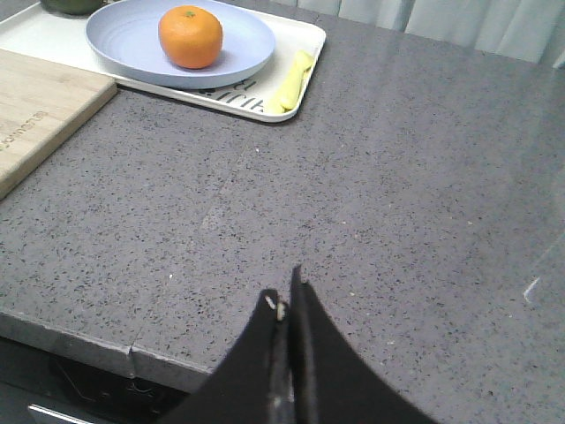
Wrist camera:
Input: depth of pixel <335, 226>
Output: About 37.3 centimeters.
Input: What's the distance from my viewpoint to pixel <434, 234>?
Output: 38.3 centimeters from the camera.
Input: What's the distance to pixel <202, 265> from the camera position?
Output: Roughly 32.6 centimeters.
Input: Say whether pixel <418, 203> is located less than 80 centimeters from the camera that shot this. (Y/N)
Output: Y.
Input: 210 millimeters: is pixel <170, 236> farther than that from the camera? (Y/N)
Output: Y.
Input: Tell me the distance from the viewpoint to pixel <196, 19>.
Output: 48.4 centimeters or so.
